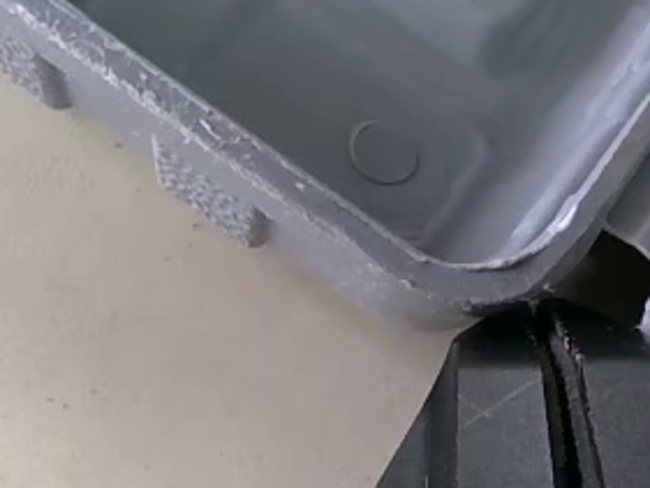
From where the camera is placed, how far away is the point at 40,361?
0.096m

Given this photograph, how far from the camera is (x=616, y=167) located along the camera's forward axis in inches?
3.61

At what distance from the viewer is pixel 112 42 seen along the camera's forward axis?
0.282 feet

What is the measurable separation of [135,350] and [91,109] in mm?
25

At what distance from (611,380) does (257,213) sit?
0.122 feet

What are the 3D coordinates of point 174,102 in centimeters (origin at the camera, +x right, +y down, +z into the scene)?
(-1.3, -1.3, 8.4)

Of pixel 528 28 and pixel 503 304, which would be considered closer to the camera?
pixel 503 304

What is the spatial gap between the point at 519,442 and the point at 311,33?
0.206ft

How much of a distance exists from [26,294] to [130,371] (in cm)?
1.4

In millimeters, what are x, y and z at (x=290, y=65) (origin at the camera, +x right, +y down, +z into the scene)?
(-4, -21, 111)

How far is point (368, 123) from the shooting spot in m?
0.109

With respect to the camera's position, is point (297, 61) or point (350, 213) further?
point (297, 61)

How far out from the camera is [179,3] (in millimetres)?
112

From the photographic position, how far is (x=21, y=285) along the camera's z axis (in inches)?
3.90

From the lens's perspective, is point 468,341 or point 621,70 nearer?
point 468,341

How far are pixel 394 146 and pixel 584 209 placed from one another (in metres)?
0.027

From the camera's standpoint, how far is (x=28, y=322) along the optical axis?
0.321ft

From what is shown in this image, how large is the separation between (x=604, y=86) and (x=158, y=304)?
0.059m

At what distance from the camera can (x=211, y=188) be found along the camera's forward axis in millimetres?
91

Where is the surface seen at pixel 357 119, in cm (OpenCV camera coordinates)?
(0.4, -1.5, 11.0)

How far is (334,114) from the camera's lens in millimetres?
109
